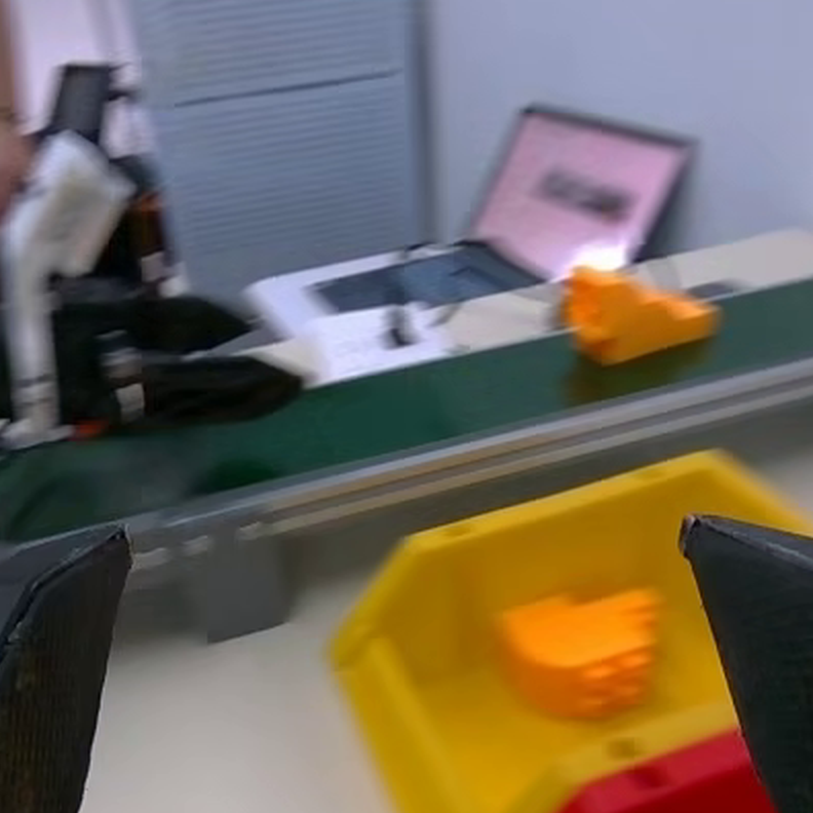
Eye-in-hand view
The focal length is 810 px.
### Would you mind estimating how wide the orange-yellow block at pixel (618, 319) is? A rough figure will do. Write numbers in words.
four centimetres

### What's the span of the orange-yellow block at pixel (618, 319) along its longest direction? A rough figure will do. Write numbers in words.
seven centimetres

